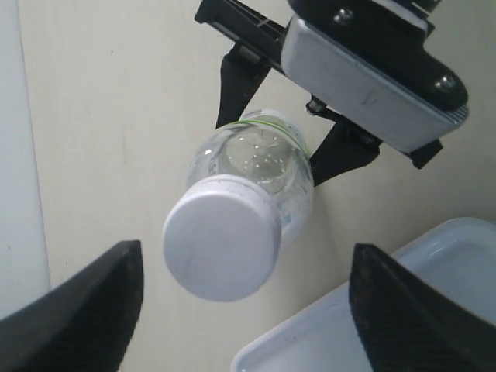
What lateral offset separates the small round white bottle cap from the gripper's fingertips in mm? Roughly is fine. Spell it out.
left nine millimetres
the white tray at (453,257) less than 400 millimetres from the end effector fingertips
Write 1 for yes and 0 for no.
1
